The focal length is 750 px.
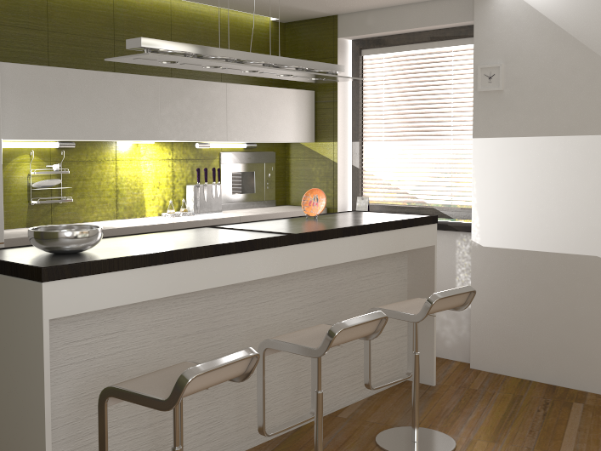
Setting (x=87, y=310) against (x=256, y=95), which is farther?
(x=256, y=95)

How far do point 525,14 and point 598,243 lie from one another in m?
1.58

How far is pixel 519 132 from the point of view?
5147mm

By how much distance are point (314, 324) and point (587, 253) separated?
1882 mm

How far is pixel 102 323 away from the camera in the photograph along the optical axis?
320cm

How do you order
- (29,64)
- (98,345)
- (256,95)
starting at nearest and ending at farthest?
(98,345) < (29,64) < (256,95)

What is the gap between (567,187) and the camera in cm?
498

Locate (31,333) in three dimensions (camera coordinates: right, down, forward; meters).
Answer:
(-1.01, 0.41, 2.80)

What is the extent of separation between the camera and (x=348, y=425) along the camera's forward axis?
436 cm

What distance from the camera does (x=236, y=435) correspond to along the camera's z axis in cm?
391

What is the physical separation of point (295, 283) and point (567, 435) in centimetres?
170

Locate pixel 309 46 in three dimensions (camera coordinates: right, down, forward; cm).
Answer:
(8, -151, 633)

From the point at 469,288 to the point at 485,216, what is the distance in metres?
1.50

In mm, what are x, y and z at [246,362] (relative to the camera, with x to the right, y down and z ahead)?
(-195, 492, 2738)

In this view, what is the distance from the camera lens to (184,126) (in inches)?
204

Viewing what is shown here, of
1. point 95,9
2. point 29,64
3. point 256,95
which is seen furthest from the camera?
point 256,95

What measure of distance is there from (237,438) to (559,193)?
264 centimetres

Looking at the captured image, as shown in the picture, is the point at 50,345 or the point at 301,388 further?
the point at 301,388

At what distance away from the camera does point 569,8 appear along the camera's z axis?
487 centimetres

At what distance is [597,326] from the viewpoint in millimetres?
4939

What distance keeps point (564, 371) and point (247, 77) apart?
3236mm

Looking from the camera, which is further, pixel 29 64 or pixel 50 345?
pixel 29 64

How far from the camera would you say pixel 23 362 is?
285 centimetres
